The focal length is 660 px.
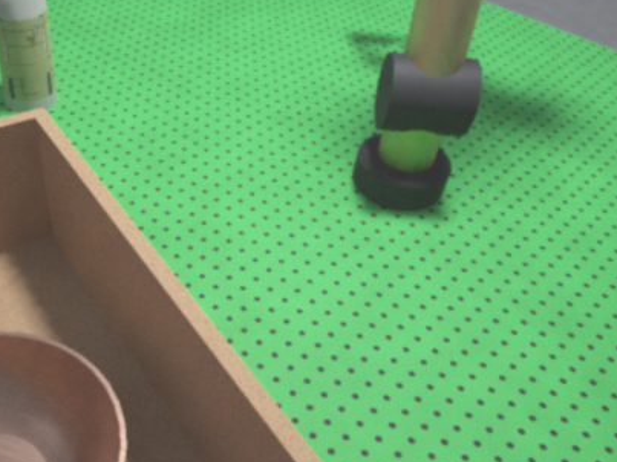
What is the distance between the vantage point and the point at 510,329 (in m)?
0.554

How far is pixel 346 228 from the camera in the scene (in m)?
0.615

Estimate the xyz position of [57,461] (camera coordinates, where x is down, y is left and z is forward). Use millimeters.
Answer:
(145, 158, 391)

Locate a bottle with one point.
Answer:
(20, 25)

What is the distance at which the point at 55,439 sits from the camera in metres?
0.399

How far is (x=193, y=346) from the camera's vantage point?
35.8 cm

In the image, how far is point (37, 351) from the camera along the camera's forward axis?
1.332 feet

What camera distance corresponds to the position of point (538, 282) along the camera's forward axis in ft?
1.971

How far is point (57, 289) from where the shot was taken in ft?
1.643

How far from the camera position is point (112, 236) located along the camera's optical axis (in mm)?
412
